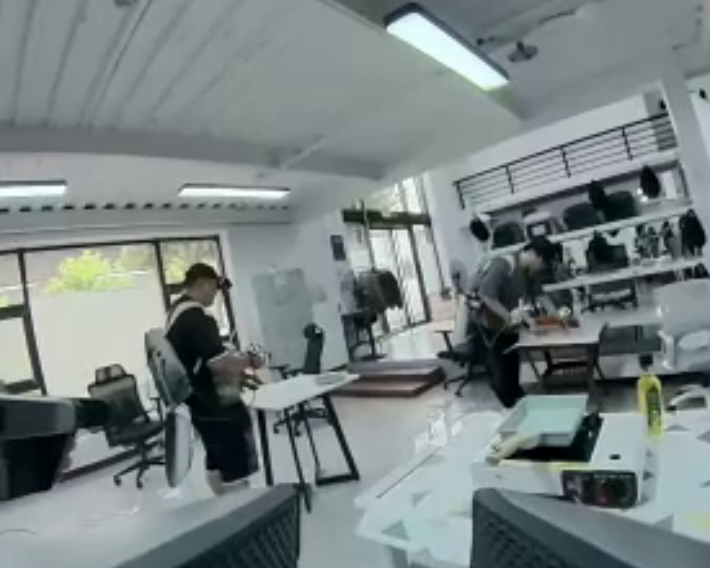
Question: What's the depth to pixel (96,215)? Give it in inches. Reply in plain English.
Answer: The estimated depth of pixel (96,215) from the camera is 173.6 in.

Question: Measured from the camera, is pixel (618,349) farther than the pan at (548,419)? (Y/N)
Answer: Y.

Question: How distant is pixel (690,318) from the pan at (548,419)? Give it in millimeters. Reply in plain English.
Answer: The pan at (548,419) and pixel (690,318) are 2357 mm apart.

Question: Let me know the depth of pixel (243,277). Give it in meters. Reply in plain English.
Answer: The z-distance from the camera to pixel (243,277) is 5.492 m.

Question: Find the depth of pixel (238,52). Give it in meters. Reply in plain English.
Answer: In this image, the depth of pixel (238,52) is roughly 2.258 m.

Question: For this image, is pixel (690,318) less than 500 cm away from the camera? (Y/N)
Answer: Y.

